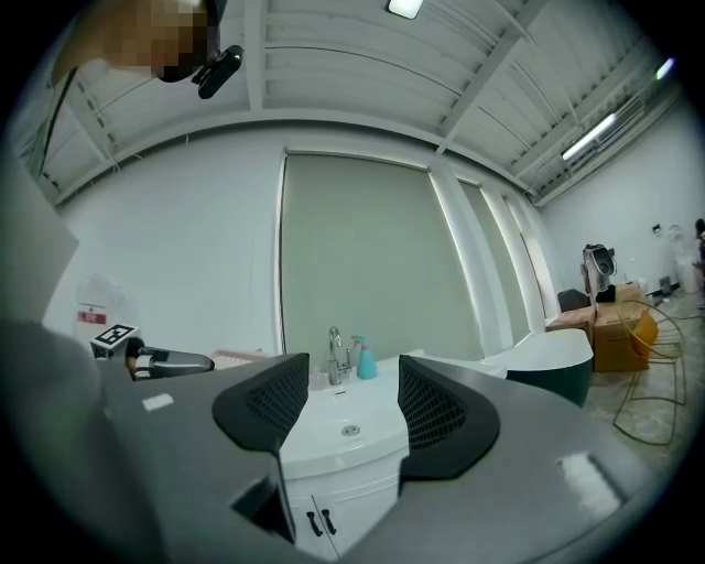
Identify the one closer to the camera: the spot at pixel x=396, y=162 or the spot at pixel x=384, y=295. The spot at pixel x=384, y=295.
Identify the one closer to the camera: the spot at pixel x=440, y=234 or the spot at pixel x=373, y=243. The spot at pixel x=373, y=243.
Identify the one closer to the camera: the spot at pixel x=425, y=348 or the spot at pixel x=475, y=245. The spot at pixel x=425, y=348.
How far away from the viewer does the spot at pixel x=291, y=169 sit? I'd say 1.24 m.
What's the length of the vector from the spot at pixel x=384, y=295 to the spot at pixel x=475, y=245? Close to 1.00 m.
